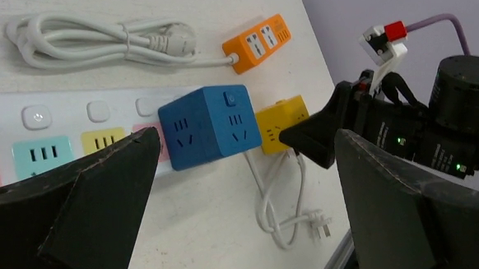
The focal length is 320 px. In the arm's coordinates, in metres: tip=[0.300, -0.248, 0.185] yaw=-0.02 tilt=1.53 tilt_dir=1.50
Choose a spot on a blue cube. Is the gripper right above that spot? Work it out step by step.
Blue cube: at (210, 125)
Spot straight below the gripper: (69, 202)
Error right in the image ≈ 0.048 m
Error up in the image ≈ 0.057 m
Image right, in the arm's axes = (cos(yaw), sin(yaw)) = (cos(-0.02), sin(-0.02)) = (1.000, -0.020)
Image up, in the arm's axes = (-sin(yaw), cos(yaw)) = (0.020, 1.000)
Move = error right × image right + error up × image up = 0.048 × (1.000, -0.020) + 0.057 × (0.020, 1.000) = (0.049, 0.056) m
Goal = tip + move = (0.300, -0.248) + (0.049, 0.056) = (0.349, -0.192) m
Distance to move = √(0.049² + 0.056²) = 0.074 m
Lined up (within 0.02 m)? 0.074 ≥ 0.02, so no
